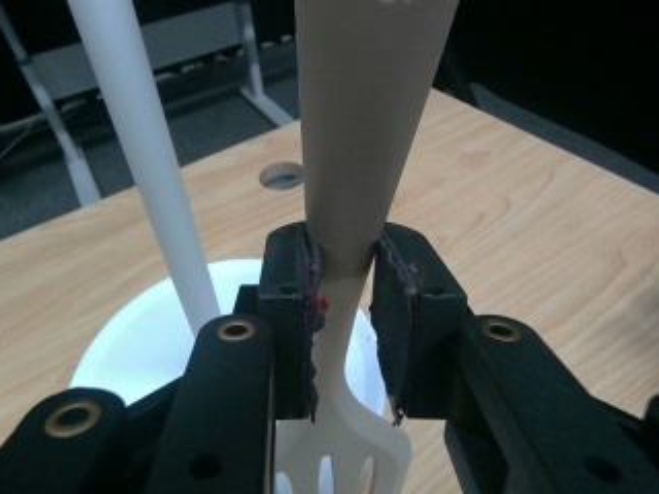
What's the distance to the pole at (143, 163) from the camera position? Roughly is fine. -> Maybe 17 cm.
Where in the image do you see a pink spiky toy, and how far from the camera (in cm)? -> I can't see the pink spiky toy here.
